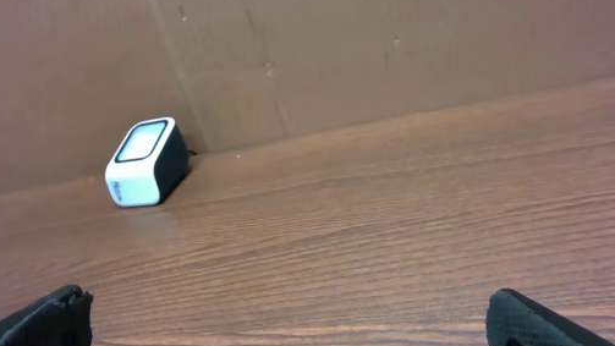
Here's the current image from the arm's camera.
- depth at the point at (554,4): 50.3cm
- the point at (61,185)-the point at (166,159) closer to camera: the point at (166,159)
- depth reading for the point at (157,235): 49.4cm
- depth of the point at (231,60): 60.2cm
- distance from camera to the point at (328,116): 62.7cm
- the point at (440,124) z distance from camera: 55.0cm
